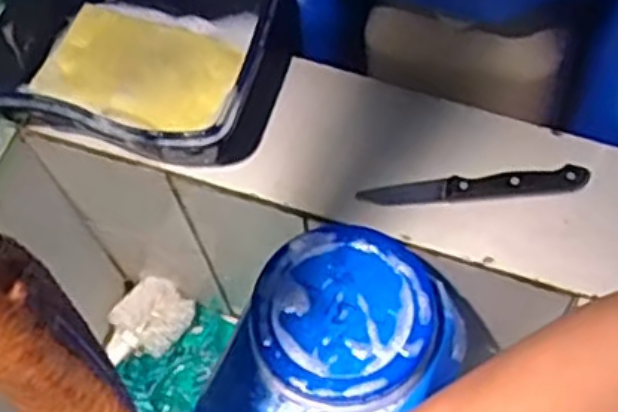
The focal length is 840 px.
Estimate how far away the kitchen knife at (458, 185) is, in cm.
65.7
